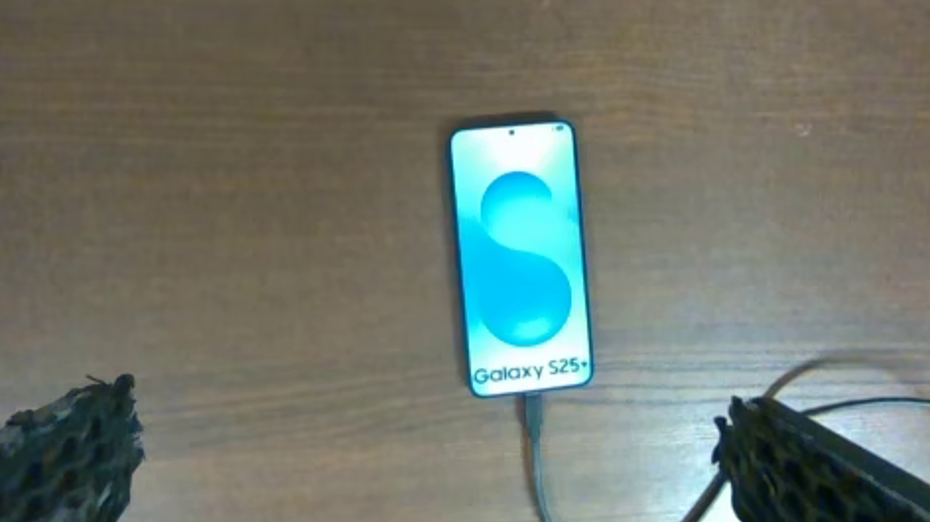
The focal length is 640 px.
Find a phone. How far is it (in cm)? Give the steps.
Location: (513, 158)
Edge pixels: (510, 122), (532, 391)
Size in the image = √((532 − 510)² + (391 − 122)²) = 270 px
True size ≈ 15.9 cm
Distance from the camera = focal length × true size / size in the image = 640 × 15.9 / 270 = 37.7 cm
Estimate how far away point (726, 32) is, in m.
0.401
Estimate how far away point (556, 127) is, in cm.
37.6
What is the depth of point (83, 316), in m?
0.356
